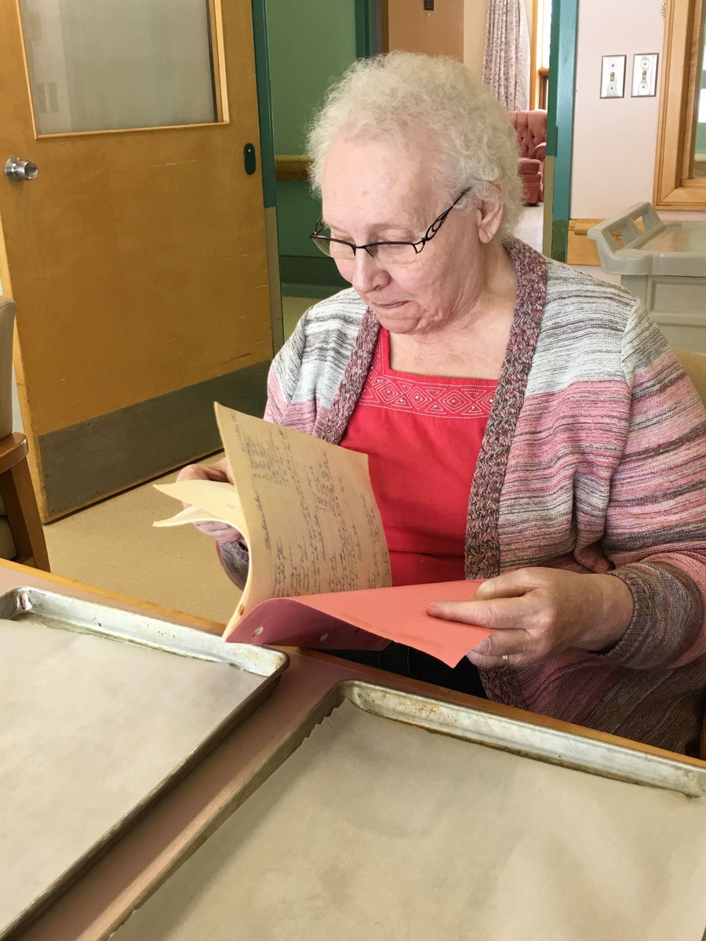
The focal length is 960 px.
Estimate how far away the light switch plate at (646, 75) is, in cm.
280.9
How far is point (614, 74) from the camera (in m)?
2.850
